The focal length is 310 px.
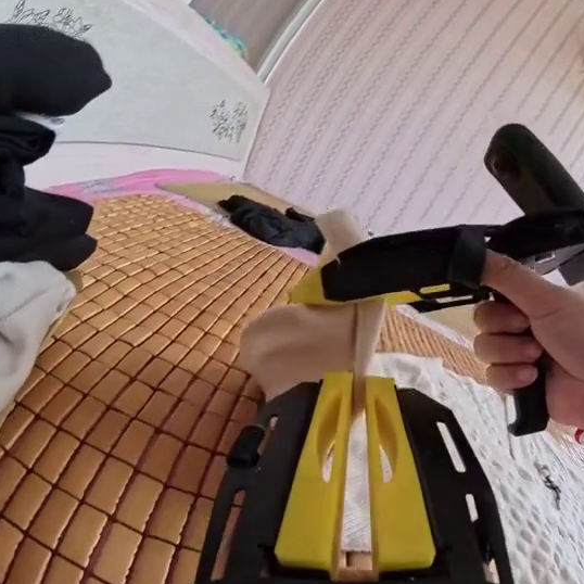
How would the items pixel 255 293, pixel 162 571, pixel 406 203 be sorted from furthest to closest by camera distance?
pixel 406 203
pixel 255 293
pixel 162 571

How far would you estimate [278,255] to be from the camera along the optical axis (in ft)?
2.87

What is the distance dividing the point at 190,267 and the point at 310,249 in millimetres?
508

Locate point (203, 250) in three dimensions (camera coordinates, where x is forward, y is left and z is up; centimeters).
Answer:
(70.0, 20.0, 9.8)

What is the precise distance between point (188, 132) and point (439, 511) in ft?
4.65

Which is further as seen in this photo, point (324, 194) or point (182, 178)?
point (324, 194)

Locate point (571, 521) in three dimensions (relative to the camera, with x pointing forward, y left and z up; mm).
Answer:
(264, -469, -371)

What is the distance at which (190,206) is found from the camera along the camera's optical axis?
3.166 ft

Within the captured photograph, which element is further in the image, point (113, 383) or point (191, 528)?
point (113, 383)

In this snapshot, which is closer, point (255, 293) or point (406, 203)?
point (255, 293)

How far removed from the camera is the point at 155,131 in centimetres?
102.4

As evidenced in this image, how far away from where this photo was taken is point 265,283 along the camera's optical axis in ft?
2.19

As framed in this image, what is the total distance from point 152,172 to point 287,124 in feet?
2.97

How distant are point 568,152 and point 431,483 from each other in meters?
2.21

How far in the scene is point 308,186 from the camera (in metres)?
1.75

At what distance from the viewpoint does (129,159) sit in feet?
3.18

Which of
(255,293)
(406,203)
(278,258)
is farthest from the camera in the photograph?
(406,203)

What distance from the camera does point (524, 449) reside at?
447mm

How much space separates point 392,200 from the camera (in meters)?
1.69

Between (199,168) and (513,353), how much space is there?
1.49 m

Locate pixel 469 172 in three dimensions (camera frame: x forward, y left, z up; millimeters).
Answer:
(1548, -964, 756)

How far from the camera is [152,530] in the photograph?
17.9cm

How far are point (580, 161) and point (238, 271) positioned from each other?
6.809 ft
